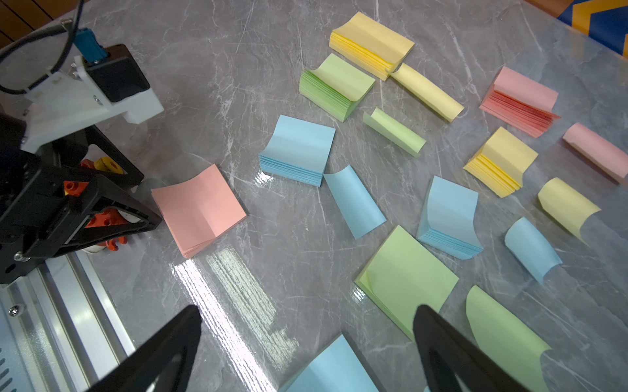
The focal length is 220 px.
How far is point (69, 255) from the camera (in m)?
0.252
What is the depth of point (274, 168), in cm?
26.6
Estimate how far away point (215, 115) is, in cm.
30.5
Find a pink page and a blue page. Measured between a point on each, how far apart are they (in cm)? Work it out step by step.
Pink page: at (513, 85), depth ≈ 30.3 cm
Blue page: at (360, 211), depth ≈ 25.5 cm
Offset across the image ≈ 27.4 cm
Depth offset = 30.3 - 25.5 = 4.8 cm
Total distance = √(offset across the image² + depth offset²) = √(27.4² + 4.8²) = 27.8 cm
